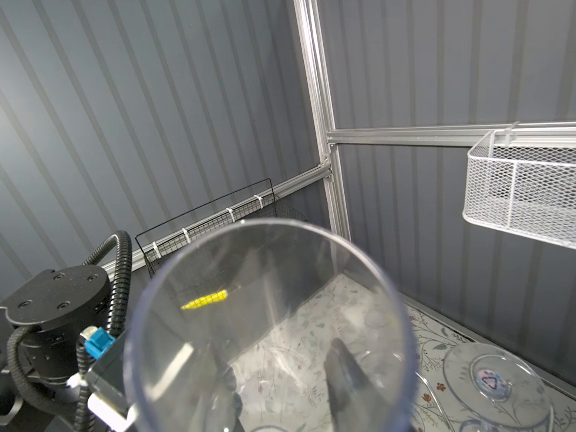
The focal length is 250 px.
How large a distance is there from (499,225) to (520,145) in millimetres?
127

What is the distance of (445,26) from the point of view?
458 mm

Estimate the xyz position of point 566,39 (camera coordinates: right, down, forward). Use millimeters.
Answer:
(379, -226, 361)

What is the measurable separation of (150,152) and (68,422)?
477 mm

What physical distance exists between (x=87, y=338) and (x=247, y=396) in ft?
0.32

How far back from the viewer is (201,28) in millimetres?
541

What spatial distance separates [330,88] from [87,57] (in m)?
0.58

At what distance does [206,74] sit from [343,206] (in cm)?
56.8

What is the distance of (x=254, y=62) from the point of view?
0.62 m

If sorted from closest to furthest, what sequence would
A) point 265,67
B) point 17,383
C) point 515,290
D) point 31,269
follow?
point 17,383 < point 31,269 < point 515,290 < point 265,67

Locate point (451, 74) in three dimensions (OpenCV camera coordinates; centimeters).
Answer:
(30.4, -24.9, 48.2)

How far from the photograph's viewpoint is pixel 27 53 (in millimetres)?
397

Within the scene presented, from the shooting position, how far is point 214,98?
0.59 meters

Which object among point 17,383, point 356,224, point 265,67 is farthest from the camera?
point 356,224

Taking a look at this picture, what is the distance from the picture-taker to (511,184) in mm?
370

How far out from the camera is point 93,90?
45.9 centimetres

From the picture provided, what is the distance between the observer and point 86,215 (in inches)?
19.61

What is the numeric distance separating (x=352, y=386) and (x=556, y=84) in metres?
0.54

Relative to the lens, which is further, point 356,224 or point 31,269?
point 356,224

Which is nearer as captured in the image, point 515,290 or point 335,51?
point 515,290

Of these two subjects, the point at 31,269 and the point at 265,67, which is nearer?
the point at 31,269

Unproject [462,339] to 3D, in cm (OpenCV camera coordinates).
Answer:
(42.2, 28.0, 64.3)

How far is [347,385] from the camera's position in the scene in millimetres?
72
